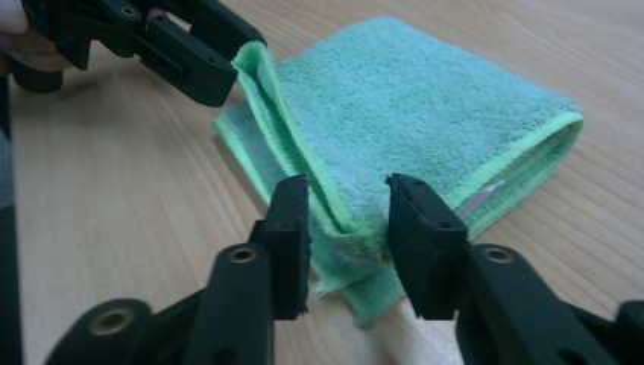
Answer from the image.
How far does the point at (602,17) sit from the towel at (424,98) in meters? 0.197
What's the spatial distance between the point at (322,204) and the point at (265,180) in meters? 0.058
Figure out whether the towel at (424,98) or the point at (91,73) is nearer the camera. towel at (424,98)
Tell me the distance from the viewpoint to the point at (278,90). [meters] 0.144
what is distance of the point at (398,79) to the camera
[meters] 0.161
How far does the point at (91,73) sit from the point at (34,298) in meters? 0.177
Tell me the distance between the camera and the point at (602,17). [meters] 0.235
